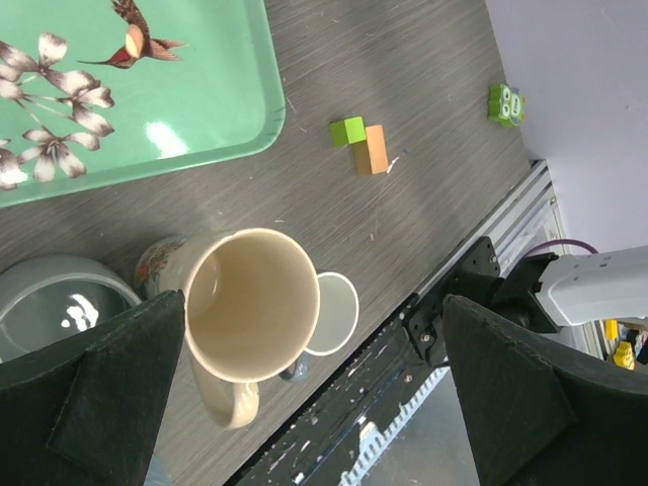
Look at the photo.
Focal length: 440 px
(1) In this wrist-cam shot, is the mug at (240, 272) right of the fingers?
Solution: Nope
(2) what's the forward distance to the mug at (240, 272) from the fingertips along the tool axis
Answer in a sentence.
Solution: Ignoring sideways offset, the mug at (240, 272) is ahead of the fingertips along the gripper's pointing direction by 12.0 centimeters.
